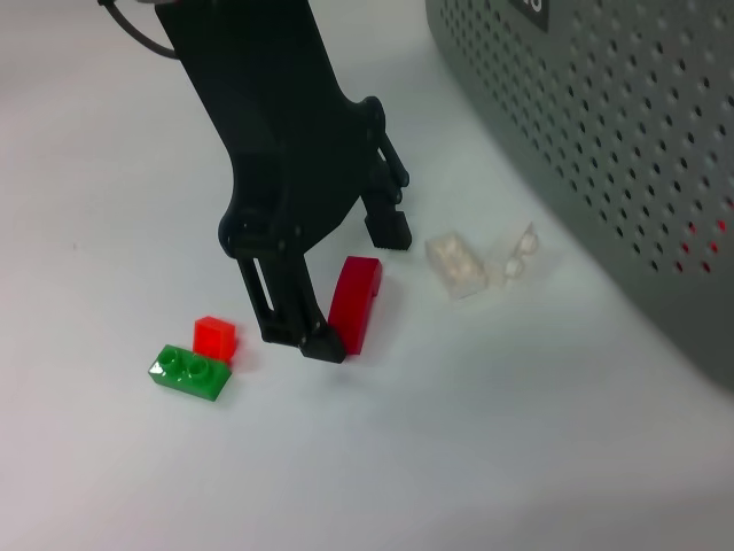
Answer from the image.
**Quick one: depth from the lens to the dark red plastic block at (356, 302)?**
30.1cm

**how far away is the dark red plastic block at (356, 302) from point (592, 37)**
13.9cm

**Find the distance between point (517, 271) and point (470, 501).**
10.6cm

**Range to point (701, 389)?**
26.8cm

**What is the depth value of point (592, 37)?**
23.4cm

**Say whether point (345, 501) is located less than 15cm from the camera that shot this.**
No

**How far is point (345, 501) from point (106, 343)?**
14.2cm

